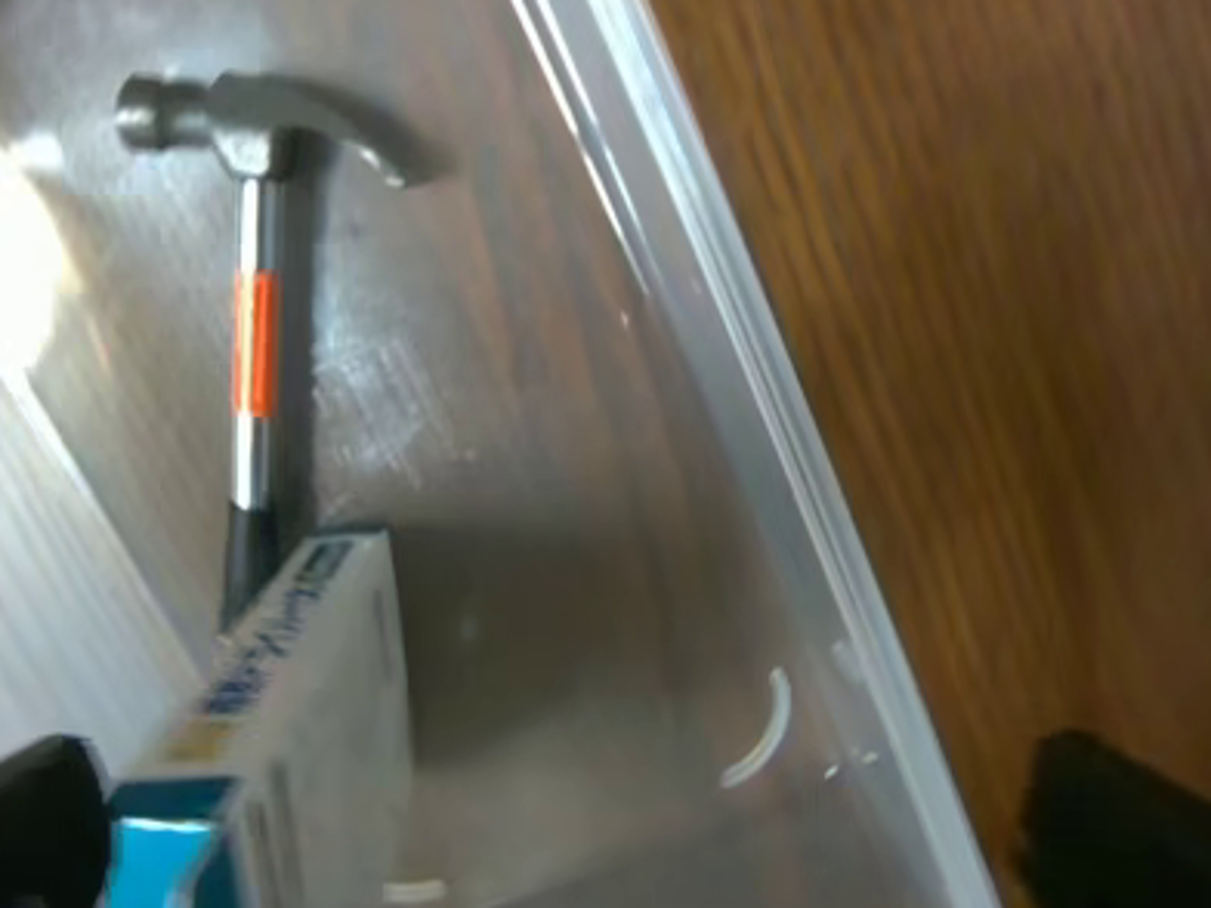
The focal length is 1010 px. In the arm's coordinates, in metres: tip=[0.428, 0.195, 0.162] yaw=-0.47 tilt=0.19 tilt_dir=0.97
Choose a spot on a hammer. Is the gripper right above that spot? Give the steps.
Hammer: at (242, 115)
Going straight down, the gripper lands at: (533, 426)
Gap right in the image ≈ -0.069 m
Gap up in the image ≈ 0.077 m
Image right, in the arm's axes = (cos(yaw), sin(yaw)) = (cos(-0.47), sin(-0.47)) = (0.892, -0.453)
Image up, in the arm's axes = (-sin(yaw), cos(yaw)) = (0.453, 0.892)
Move = gap right * image right + gap up * image up = -0.069 * (0.892, -0.453) + 0.077 * (0.453, 0.892) = (-0.027, 0.100) m
New position = tip + move = (0.428, 0.195) + (-0.027, 0.100) = (0.401, 0.295) m
Length of the move = sqrt((-0.027)^2 + 0.100^2) = 0.104 m
Lined up (within 0.02 m)? 0.104 >= 0.02, so no
